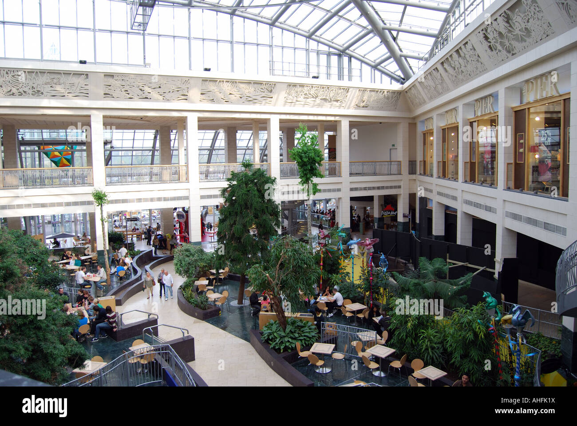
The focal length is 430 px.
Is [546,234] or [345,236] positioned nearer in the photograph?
[546,234]

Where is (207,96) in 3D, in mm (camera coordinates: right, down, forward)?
(-4048, -5768, 21156)

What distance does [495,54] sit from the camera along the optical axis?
13.3 meters

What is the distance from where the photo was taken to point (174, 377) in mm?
8867

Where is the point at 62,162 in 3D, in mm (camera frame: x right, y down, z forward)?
(-14127, -3147, 26594)

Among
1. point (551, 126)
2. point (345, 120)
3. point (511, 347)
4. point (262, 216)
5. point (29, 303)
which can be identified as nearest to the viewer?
point (29, 303)

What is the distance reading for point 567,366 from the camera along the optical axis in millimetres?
9047

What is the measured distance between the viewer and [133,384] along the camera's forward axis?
29.9 feet

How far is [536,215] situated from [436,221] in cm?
1024

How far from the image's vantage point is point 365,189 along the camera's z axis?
84.0 feet

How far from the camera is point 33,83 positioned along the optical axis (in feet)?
60.1

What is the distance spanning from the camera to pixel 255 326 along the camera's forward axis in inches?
543

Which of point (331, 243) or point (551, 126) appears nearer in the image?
point (551, 126)

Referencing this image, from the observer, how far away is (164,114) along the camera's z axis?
20750mm

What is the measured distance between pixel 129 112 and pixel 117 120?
202 inches

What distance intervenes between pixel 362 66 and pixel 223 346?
26.6 m

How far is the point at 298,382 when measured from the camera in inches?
372

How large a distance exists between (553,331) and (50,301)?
36.8 feet

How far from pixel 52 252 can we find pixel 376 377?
1734 centimetres

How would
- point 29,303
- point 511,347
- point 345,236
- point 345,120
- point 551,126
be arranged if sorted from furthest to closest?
point 345,120, point 345,236, point 551,126, point 511,347, point 29,303

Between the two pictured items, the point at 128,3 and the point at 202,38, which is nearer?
the point at 128,3

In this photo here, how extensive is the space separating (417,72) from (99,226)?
1753 cm

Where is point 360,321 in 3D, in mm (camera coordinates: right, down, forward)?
(2314, 3481, 13656)
